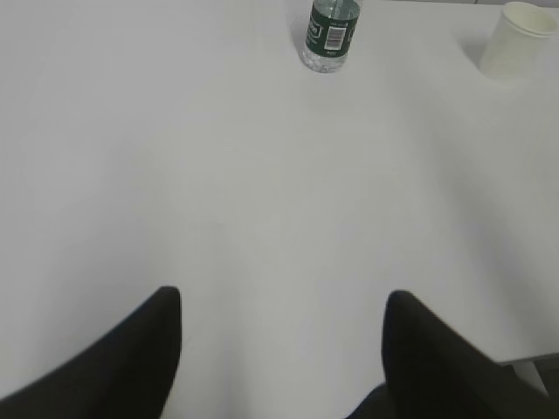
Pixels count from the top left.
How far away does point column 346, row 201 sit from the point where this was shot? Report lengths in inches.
Roughly 17 in
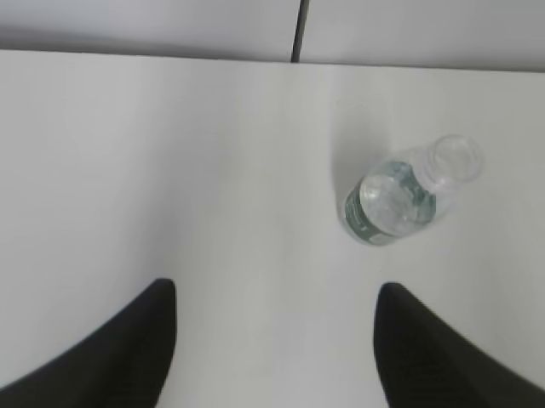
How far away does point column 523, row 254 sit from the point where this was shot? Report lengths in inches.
Roughly 16 in
